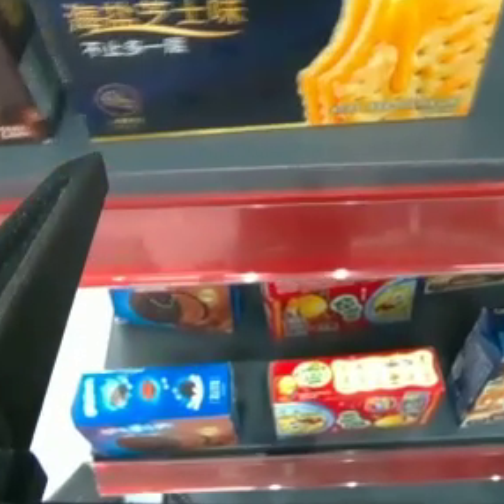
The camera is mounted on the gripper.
[request] To put the dark blue cracker box seen at (148, 409) dead centre, is aiming the camera a bit more to the left the correct fix?
[reply] yes
[request] Turned upside down by a half turn, would the image show the dark blue cracker box seen at (148, 409) in its right half?
[reply] yes
